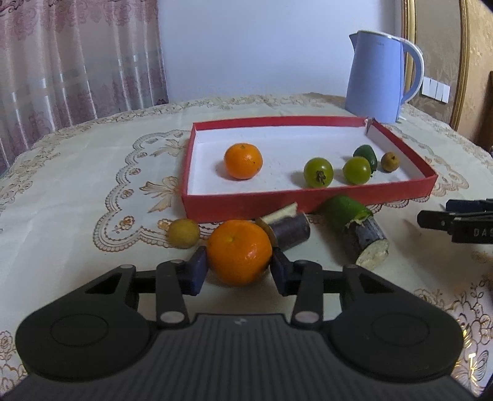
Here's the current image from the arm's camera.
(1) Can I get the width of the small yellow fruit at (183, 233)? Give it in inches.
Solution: That'd be about 1.1 in.
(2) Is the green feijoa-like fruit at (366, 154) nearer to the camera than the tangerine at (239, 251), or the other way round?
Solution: The tangerine, I think.
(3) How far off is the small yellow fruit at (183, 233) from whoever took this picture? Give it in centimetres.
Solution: About 17.8 cm from the camera.
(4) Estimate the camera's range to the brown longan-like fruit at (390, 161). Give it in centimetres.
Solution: About 26.4 cm from the camera.
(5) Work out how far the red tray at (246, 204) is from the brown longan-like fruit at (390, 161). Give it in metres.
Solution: The distance is about 0.217 m.
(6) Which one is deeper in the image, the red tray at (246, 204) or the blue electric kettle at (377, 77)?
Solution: Looks like the blue electric kettle.
